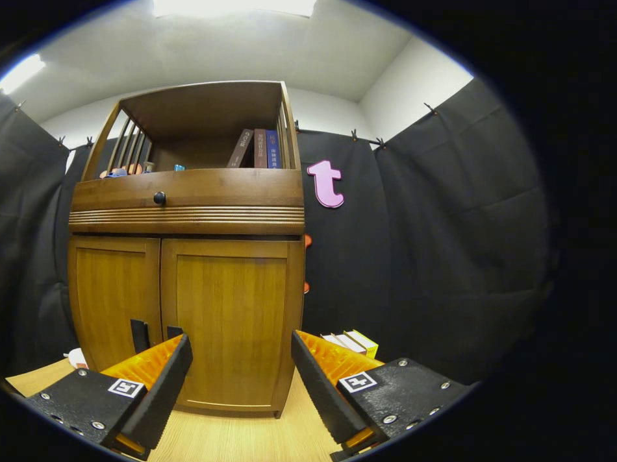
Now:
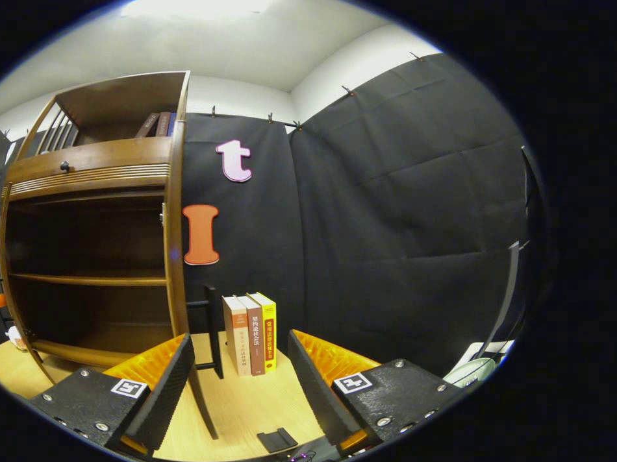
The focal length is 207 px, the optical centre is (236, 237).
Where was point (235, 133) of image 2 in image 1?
[322, 151]
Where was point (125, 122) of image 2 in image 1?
[209, 137]
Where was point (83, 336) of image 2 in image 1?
hidden
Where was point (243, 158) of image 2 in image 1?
[334, 180]
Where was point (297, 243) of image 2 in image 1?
[385, 274]
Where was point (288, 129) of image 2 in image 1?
[372, 147]
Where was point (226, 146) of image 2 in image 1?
[317, 167]
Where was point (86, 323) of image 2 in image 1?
hidden
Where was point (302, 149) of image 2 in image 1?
[389, 171]
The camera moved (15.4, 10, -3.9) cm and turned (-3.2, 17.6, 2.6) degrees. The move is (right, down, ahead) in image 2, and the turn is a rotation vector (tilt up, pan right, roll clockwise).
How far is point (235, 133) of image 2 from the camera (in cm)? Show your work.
In image 1: (322, 151)
Lens distortion: too large to triangulate
Depth ≈ 112.2 cm
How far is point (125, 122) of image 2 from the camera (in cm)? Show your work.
In image 1: (209, 137)
Lens distortion: too large to triangulate
Depth ≈ 77.2 cm
